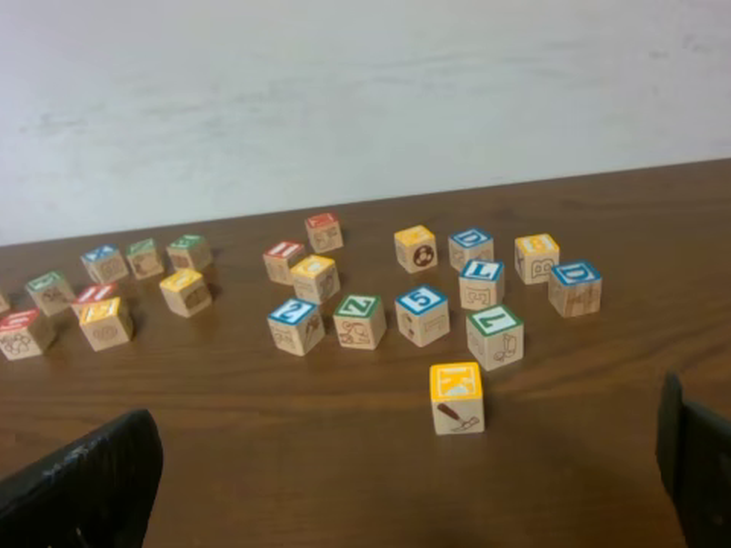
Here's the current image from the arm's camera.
hmm, the yellow-topped cube at column 454, row 378... left of my hand or right?
Right

Tell me whether the jaws would still fall short of the yellow-topped cube at column 454, row 378 once pushed 0.31 meters along their axis. True or false?
False

